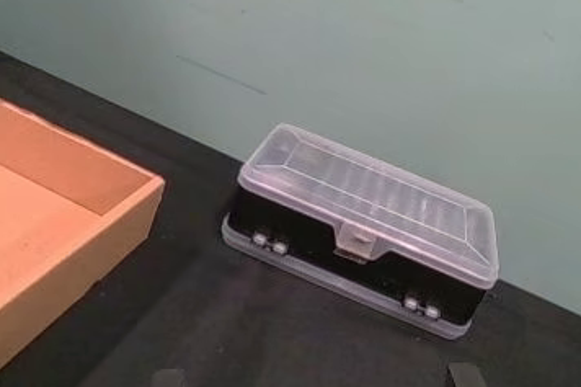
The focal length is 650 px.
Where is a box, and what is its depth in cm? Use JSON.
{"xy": [368, 229], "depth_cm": 35.4}
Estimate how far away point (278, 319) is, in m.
0.337
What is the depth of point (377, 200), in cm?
38.1
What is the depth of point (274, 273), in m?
0.370
